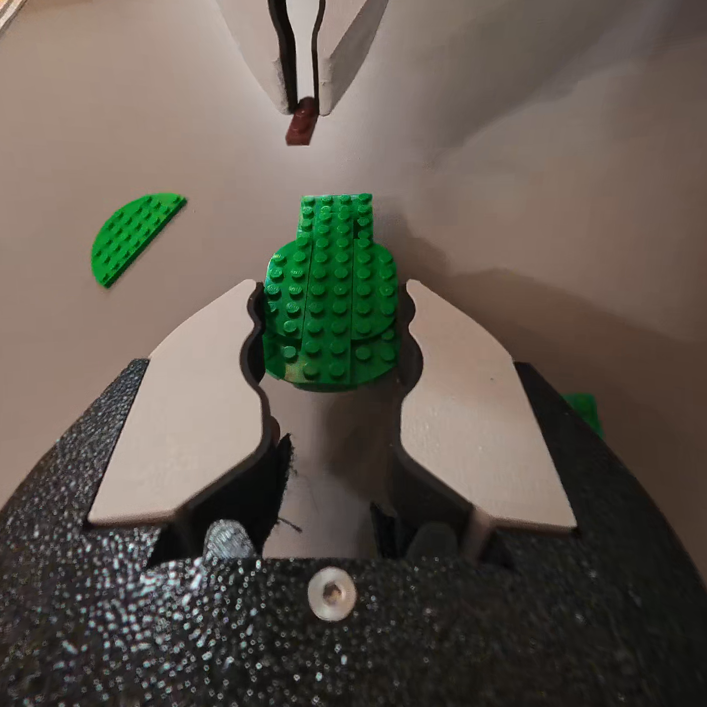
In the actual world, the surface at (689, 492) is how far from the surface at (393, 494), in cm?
11.7 cm
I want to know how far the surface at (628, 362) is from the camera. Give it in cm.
15.6 cm
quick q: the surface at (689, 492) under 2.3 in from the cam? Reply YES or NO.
NO
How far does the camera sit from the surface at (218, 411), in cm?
7.9 cm
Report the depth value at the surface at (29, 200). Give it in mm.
231 mm
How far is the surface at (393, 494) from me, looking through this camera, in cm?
8.0 cm
